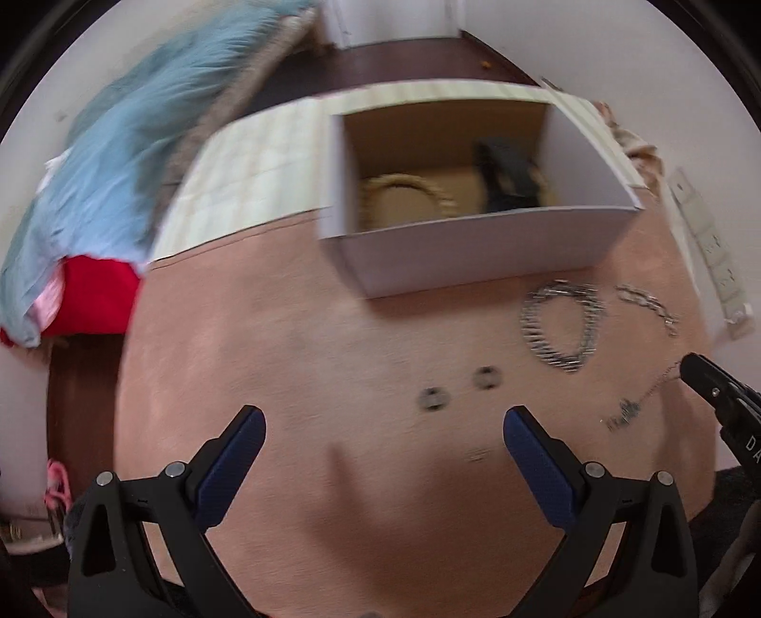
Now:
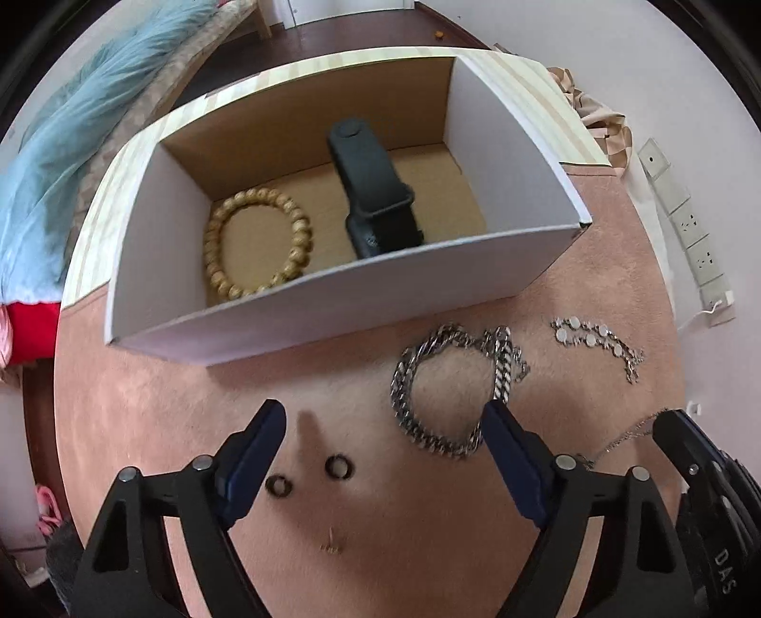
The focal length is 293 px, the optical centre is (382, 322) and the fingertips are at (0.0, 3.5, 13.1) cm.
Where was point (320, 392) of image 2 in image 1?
[468, 321]
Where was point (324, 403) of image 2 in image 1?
[472, 329]
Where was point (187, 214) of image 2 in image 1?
[352, 178]
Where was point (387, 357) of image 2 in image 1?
[517, 297]
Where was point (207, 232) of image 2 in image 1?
[361, 199]
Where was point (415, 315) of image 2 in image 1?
[534, 271]
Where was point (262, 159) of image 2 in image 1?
[411, 152]
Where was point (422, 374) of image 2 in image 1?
[541, 310]
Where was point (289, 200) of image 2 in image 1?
[434, 185]
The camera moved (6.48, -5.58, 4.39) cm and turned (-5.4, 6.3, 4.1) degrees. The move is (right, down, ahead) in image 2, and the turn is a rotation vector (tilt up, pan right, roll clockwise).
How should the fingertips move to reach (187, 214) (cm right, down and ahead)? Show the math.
Match in image 1: (352, 178)
Lens distortion: too large to triangulate
Depth ≈ 13.8 cm
Right of the camera ≈ -11.7 cm
Down from the camera ≈ -6.5 cm
Offset = (right, down, depth) - fingertips = (-11.7, -6.5, 13.8) - (0.0, 3.5, 13.1) = (-11.7, -10.0, 0.7) cm
Between the fingers? no
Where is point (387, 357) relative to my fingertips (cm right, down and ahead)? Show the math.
Match in image 1: (517, 297)
Lens distortion: small
With the camera's turn undone = (517, 297) rotated by (5.4, -6.3, -4.1) degrees = (478, 262)
Shift in y = 262 - 357 = -95 px
Pixels from centre = 262 - 322 = -60 px
Depth = (focal length * move down - pixels from centre * move ahead) / shift = (293 * (-5.58) - (-60) * 4.39) / (-95) = (-1634.94 - (-263.4)) / (-95) = -1371.54 / (-95) = 14.4 cm
Right of the camera = (x - centre x) * depth / focal length = (387 - 382) * 14.4 / 293 = 0.2 cm
Down from the camera = (y - centre y) * depth / focal length = (357 - 322) * 14.4 / 293 = 1.7 cm
Offset = (right, down, depth) - fingertips = (0.2, 1.7, 14.4) - (0.0, 3.5, 13.1) = (0.2, -1.8, 1.3) cm
Between the fingers? no
